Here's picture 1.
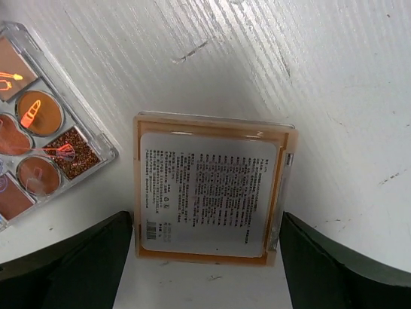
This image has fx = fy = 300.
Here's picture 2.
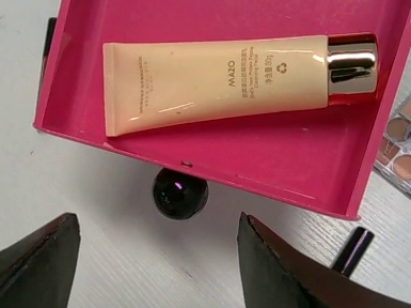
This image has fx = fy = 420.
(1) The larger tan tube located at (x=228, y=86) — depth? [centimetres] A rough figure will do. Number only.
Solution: 21
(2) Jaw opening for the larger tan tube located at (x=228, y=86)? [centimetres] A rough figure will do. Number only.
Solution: 4
